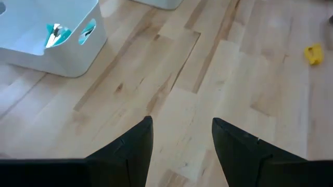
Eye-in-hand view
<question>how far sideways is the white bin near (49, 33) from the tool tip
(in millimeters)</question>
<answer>left by 248 millimeters</answer>
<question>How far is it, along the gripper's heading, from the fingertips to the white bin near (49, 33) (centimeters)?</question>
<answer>~25.9 centimeters</answer>
